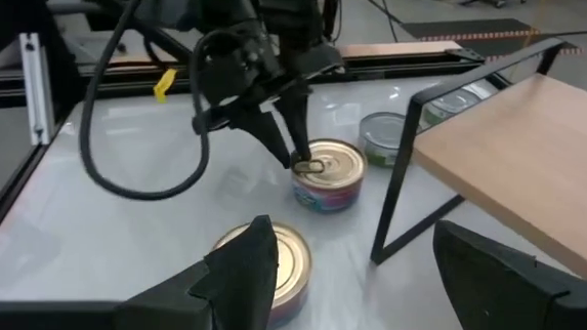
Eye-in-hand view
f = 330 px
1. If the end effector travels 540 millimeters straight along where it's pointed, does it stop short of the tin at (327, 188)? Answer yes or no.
no
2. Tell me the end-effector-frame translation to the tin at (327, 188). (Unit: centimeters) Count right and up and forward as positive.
[-1.1, -8.2, 23.0]
